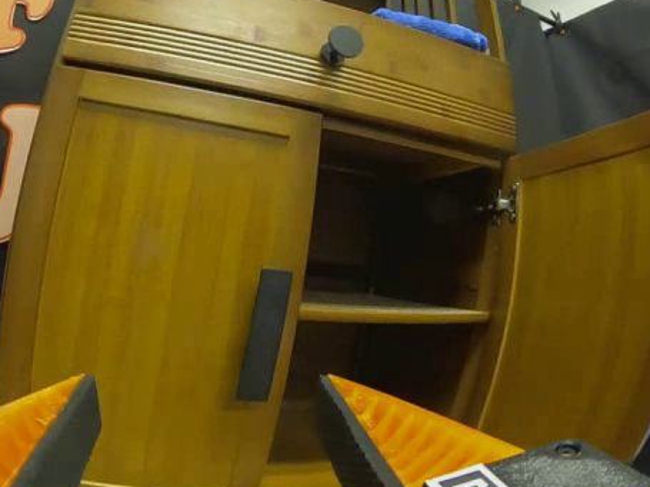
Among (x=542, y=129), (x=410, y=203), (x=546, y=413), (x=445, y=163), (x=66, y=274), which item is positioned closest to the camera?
(x=66, y=274)

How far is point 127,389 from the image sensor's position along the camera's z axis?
0.40 m

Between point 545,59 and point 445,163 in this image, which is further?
point 545,59

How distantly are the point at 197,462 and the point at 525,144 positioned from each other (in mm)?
1109

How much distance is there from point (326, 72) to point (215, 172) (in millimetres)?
177

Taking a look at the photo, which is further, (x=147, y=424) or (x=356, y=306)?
(x=356, y=306)

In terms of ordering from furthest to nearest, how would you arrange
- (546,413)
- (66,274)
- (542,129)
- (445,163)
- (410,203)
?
(542,129) > (410,203) > (445,163) > (546,413) > (66,274)

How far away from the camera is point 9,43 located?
2.050ft

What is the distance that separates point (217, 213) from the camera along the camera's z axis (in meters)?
0.42

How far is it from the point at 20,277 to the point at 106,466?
0.25 m

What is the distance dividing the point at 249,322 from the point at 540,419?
1.279ft

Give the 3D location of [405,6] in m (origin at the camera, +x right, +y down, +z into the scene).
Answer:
(0.194, -0.539, 0.824)

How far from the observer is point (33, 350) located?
354 millimetres

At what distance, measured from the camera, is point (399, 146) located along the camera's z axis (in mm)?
527

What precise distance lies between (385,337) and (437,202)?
0.996 ft

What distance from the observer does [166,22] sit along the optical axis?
0.39 metres

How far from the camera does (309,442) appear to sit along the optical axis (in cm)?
70.0

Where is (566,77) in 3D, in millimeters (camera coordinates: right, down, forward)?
(795, -523, 1213)

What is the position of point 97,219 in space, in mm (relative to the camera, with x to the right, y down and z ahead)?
(-202, -20, 373)

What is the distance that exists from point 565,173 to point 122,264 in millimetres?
521

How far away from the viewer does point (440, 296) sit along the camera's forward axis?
694mm

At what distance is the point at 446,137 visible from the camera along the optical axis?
1.731 ft

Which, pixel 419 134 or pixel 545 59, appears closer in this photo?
pixel 419 134
